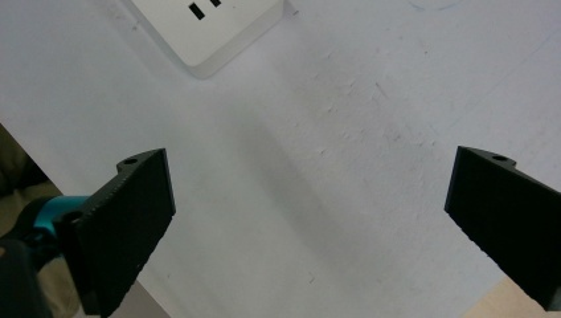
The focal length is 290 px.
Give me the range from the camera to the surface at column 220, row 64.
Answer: 8.4 inches.
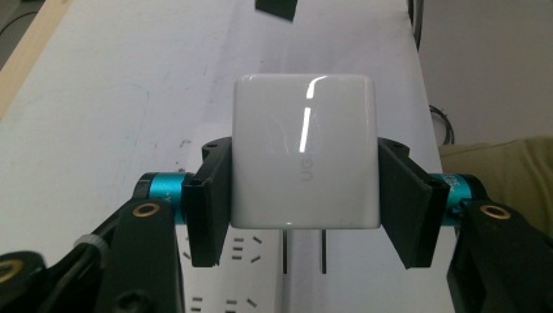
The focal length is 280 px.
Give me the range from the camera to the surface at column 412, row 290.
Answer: 8.0 inches.
